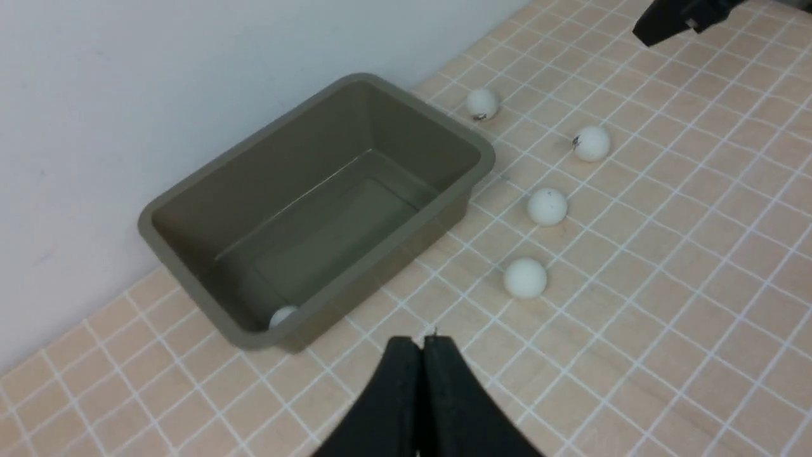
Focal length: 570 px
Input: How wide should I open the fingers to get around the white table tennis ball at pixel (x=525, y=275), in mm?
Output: Something like 40 mm.
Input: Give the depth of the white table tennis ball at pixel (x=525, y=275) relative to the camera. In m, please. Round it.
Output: It's about 0.53 m away.
